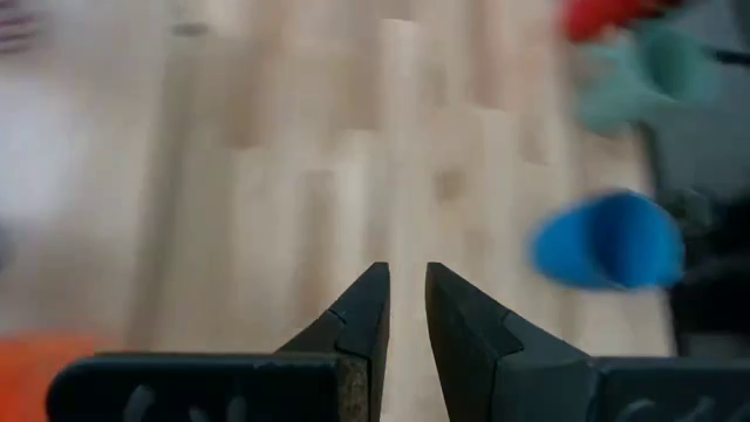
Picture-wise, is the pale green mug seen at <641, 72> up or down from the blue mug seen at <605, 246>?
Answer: up
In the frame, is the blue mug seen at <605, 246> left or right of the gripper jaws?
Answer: right
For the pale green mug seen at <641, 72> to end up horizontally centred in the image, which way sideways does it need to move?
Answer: left
